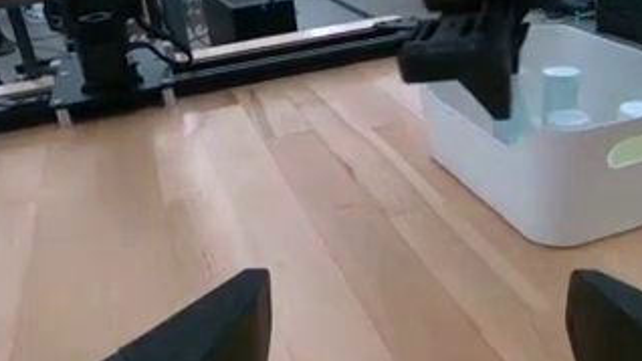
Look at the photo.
Q1. I'd like to know which is nearer the camera: the spot at pixel (112, 67) or the spot at pixel (275, 158).
A1. the spot at pixel (275, 158)

Q2. So how far away from us is the spot at pixel (424, 265) in this picture? Round it. Write numbers in words.
A2. thirty-nine centimetres

Q3. If I'm looking through this camera, how far away is the spot at pixel (556, 327)? Round it. Write numbers in words.
A3. thirty-three centimetres

Q4. Taking the spot at pixel (396, 347) as the closer one, how much farther is the spot at pixel (257, 146)? Round it. Write numbers in words.
A4. twenty-six centimetres

Q5. Camera-to-spot at pixel (352, 269) range? Round it. Write numbers in words.
A5. forty centimetres

Q6. How much is the distance from the spot at pixel (396, 347) to the spot at pixel (424, 265)? Round it. Write numbers in words.
A6. eight centimetres

